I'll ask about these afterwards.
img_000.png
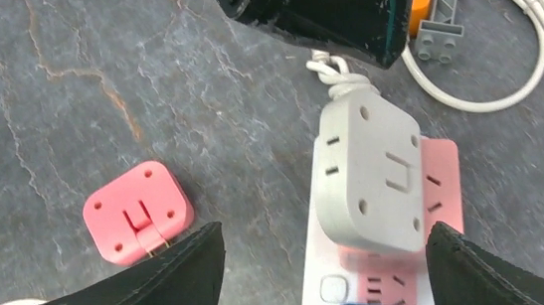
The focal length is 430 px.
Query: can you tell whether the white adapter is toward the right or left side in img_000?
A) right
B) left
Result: A)
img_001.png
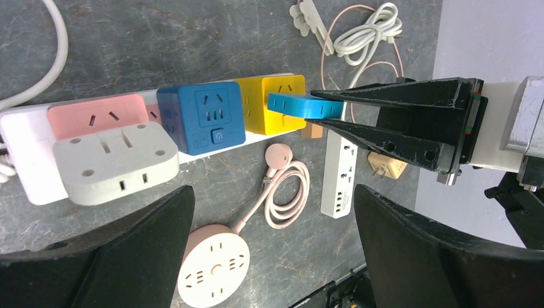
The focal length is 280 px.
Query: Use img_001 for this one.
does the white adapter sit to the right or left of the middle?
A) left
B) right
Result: A)
